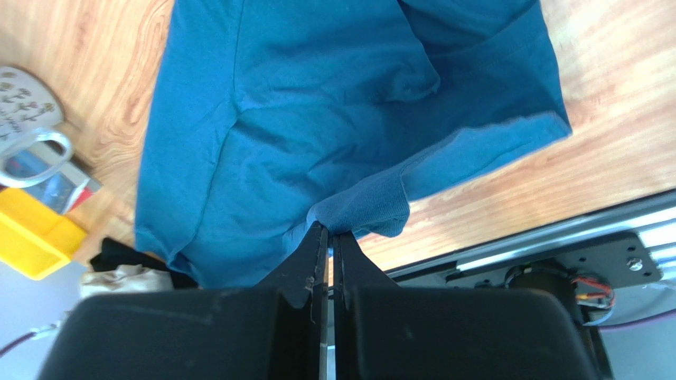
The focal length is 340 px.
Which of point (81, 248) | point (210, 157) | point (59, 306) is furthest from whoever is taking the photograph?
point (59, 306)

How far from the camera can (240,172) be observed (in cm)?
39.8

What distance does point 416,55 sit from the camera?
0.255 meters

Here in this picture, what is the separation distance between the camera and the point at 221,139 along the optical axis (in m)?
0.374

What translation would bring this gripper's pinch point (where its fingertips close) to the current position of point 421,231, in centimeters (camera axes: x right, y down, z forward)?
(10.3, 3.3, 24.7)

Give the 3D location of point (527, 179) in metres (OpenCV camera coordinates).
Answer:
(0.179, -0.009, 0.313)

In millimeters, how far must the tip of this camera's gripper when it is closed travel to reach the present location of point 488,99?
185

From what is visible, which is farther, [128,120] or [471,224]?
[128,120]

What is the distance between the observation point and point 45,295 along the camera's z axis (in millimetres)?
780

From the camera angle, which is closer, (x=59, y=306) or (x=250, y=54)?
(x=250, y=54)

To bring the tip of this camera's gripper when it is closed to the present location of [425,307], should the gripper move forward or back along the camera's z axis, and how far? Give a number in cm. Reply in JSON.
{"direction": "back", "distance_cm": 11.6}

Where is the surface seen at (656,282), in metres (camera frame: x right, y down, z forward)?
(0.322, 0.093, 0.337)

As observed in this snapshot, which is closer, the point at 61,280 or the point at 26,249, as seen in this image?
the point at 26,249

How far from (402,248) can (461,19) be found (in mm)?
269

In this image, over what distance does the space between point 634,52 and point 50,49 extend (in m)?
0.548

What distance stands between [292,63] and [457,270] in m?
0.309

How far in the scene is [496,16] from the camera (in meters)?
0.236

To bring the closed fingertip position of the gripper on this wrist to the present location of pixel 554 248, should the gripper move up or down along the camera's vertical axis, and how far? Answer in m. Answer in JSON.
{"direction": "down", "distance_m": 0.045}

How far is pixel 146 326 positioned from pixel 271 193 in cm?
37.4

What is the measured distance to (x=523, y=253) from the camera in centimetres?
37.0

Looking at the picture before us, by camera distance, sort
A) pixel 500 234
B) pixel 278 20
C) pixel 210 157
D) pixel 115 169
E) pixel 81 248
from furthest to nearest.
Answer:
pixel 81 248
pixel 115 169
pixel 210 157
pixel 500 234
pixel 278 20

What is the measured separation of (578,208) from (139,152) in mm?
513

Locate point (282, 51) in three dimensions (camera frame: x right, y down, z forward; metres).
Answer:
(-0.044, -0.118, 0.291)

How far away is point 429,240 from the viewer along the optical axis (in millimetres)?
404

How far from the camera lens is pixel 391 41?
25.7 cm

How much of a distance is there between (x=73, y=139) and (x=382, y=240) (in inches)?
17.88

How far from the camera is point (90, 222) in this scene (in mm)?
633
